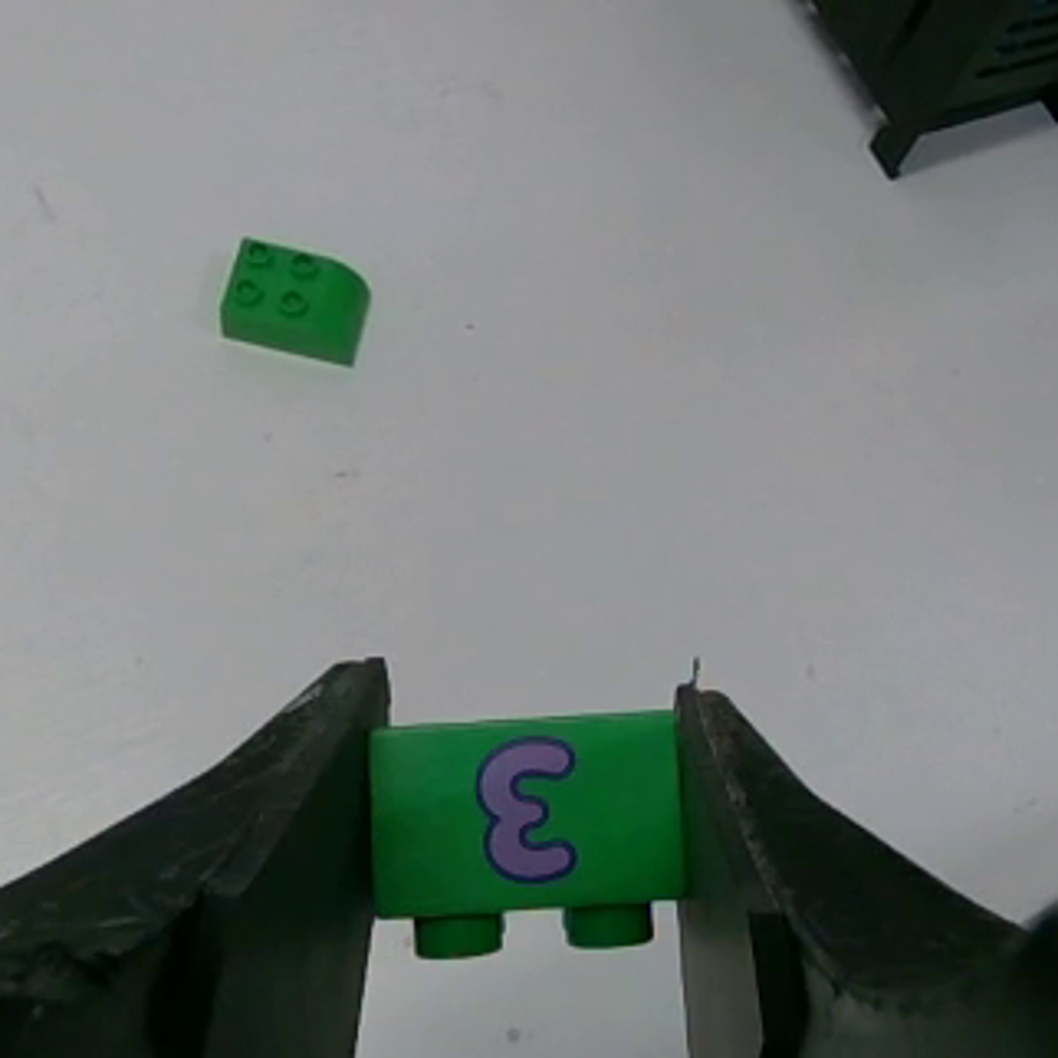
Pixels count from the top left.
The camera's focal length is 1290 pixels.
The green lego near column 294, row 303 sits 45.1 centimetres from the camera.
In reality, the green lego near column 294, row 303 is 4.7 centimetres wide.
